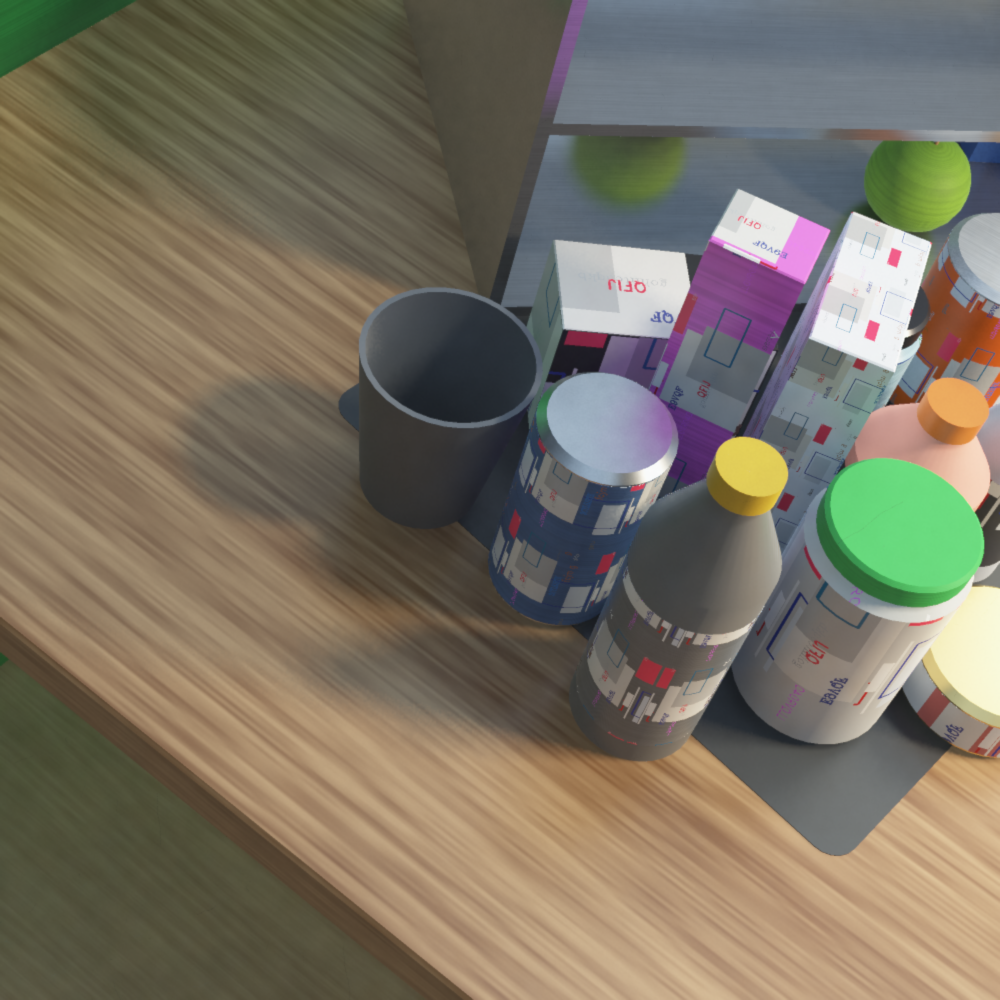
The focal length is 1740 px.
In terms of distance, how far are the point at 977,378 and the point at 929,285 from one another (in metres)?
0.057

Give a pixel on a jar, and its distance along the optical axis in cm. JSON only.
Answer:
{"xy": [858, 599], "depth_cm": 75.5}

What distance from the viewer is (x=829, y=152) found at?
1.113m

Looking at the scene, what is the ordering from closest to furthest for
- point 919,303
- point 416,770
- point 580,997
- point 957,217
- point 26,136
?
point 580,997 → point 416,770 → point 919,303 → point 26,136 → point 957,217

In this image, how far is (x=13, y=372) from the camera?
2.911 ft

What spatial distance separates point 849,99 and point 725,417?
0.219m

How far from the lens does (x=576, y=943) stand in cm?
76.0

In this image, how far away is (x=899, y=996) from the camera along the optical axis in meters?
0.775

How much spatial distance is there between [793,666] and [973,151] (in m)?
0.474

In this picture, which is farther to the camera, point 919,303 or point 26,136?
point 26,136

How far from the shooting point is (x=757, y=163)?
3.582 feet

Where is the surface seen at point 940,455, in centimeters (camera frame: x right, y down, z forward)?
(20.5, -2.1, 81.2)

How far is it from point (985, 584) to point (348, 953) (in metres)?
0.735

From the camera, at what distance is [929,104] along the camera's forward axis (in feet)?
3.082

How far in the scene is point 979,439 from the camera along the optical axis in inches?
34.18

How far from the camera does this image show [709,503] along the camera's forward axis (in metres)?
0.705

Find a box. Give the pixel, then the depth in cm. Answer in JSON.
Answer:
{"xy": [838, 360], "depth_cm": 75.6}

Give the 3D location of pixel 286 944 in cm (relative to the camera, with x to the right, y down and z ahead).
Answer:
(-17.8, 37.1, 145.2)
